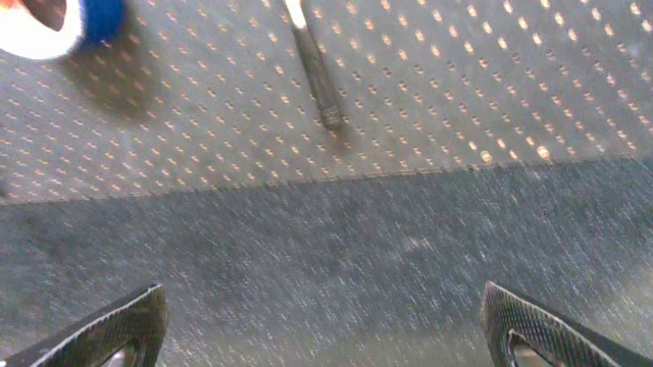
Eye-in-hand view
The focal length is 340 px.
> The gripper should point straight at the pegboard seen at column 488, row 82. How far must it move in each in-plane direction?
13.2 cm right and 1.9 cm up
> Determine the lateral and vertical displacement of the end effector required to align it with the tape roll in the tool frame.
22.7 cm left and 5.2 cm up
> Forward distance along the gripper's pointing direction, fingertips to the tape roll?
approx. 19.7 cm
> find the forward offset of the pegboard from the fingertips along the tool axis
approx. 21.6 cm
